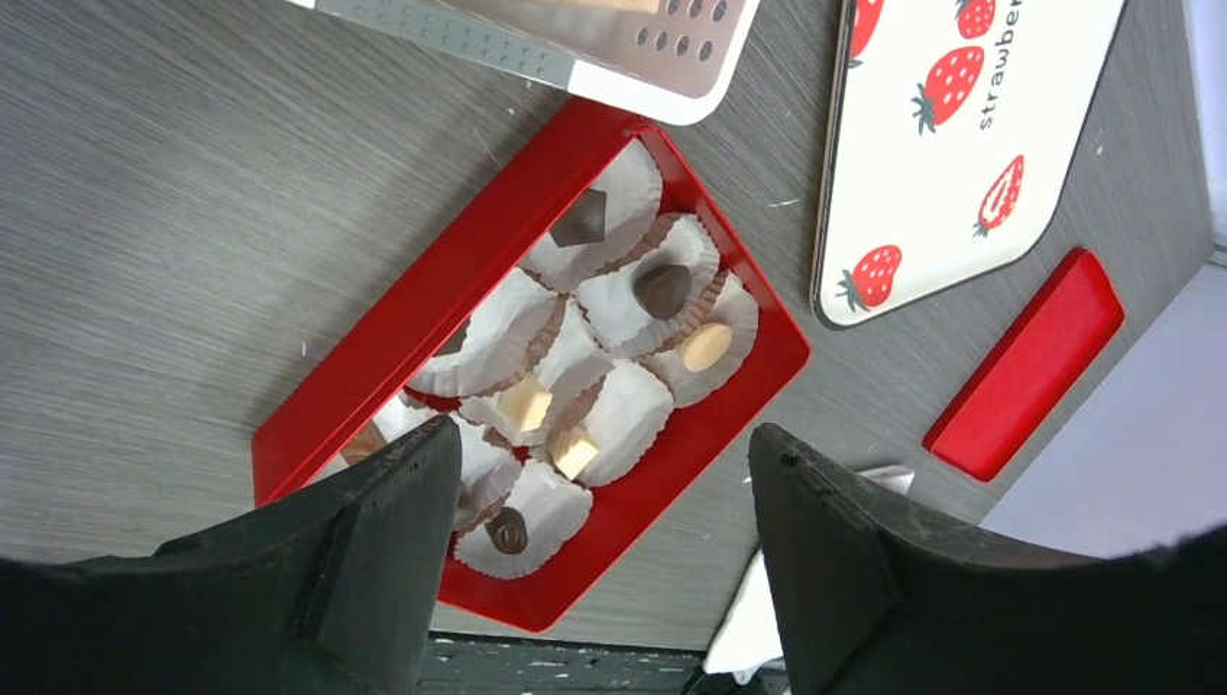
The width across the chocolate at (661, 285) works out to 0.034 meters.
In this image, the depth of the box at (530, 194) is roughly 0.272 meters.
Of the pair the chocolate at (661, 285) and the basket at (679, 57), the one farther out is the chocolate.
